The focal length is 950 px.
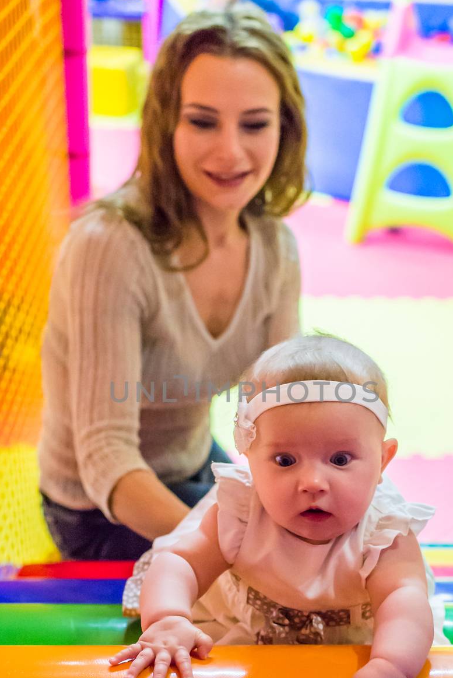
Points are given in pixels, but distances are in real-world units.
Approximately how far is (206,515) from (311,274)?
105 inches

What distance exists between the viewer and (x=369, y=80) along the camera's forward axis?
410cm

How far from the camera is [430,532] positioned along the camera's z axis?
2177 mm

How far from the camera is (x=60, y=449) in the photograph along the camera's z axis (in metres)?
1.57

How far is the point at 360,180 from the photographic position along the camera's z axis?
391cm

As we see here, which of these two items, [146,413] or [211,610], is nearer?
[211,610]

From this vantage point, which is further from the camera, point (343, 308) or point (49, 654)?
point (343, 308)

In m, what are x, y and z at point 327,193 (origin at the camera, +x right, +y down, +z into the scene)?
(0.46, -0.67, 4.42)

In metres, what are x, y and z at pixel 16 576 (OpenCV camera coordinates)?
(-0.31, 0.35, 1.41)

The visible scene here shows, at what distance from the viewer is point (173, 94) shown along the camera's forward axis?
143 cm

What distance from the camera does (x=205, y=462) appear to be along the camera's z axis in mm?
1708

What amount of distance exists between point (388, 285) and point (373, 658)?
9.21ft

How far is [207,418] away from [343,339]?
2.27 ft

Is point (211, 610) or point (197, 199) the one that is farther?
point (197, 199)

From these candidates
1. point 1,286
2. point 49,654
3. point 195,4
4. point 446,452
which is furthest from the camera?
point 195,4

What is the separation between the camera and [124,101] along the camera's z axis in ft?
17.2

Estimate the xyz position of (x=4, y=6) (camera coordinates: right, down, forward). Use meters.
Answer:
(-0.39, -0.58, 1.71)

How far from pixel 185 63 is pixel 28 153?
605mm

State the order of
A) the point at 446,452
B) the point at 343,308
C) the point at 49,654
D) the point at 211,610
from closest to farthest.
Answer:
the point at 49,654
the point at 211,610
the point at 446,452
the point at 343,308

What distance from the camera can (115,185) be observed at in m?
4.26

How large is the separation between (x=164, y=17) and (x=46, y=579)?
4.78 m

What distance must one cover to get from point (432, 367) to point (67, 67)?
1.49 metres

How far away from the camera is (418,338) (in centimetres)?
314
